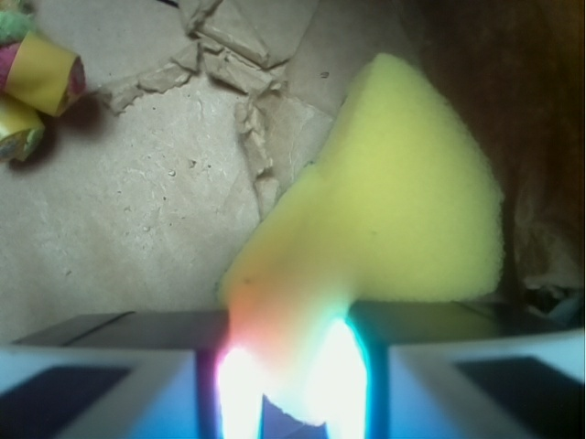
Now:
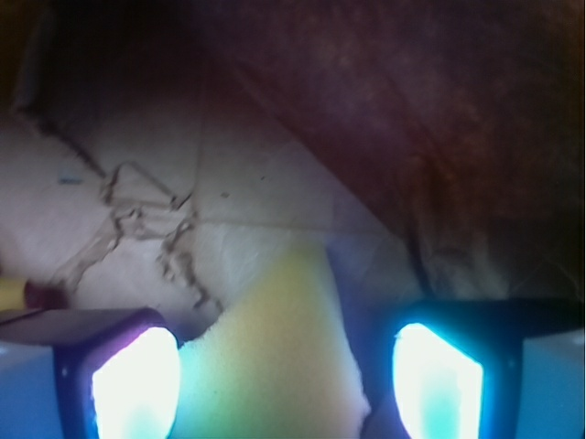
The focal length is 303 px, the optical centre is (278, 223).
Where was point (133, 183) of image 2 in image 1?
[230, 22]
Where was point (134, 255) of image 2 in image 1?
[201, 101]
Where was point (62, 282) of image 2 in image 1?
[110, 96]
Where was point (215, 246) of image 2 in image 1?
[295, 126]
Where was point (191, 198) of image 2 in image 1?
[287, 65]
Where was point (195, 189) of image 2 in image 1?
[293, 58]
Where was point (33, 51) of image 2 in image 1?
out of view
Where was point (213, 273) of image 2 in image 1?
[284, 153]
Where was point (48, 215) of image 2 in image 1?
[120, 22]
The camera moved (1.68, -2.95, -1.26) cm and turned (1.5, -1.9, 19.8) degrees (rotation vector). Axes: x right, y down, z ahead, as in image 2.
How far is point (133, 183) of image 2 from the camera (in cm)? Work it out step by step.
Same point in image 1: (230, 22)
Lens distortion: too large to triangulate
Depth ≈ 8.8 cm
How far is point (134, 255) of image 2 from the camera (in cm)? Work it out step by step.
Same point in image 1: (201, 101)
Lens distortion: small
With the camera's turn undone = (201, 101) rotated by (-1.5, 1.9, -19.8) degrees = (177, 142)
Shift in y = 142 - 255 = -113 px
Pixels from centre = 142 - 223 = -81 px
Depth = (focal length · move down - pixels from centre · move ahead) / shift = (303 · (-2.95) - (-81) · (-1.26)) / (-113) = (-893.85 - 102.06) / (-113) = -995.91 / (-113) = 8.8 cm
